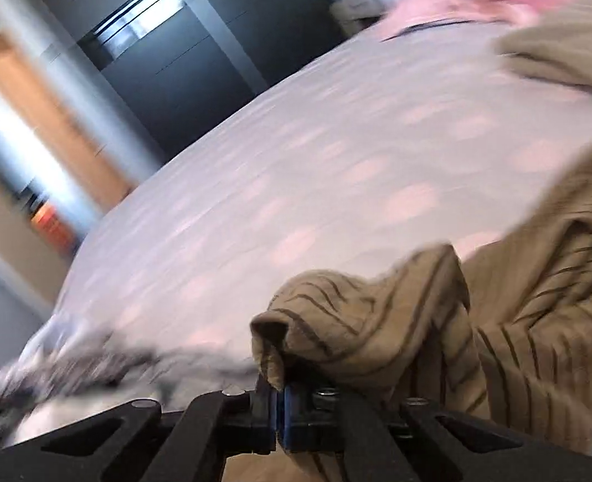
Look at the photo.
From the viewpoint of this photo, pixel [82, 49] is 74.4 inches away.
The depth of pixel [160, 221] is 39.2 inches.
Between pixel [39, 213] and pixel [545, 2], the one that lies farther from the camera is pixel [39, 213].
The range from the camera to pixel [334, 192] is 24.4 inches.
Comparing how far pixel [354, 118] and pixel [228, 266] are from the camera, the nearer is pixel [228, 266].
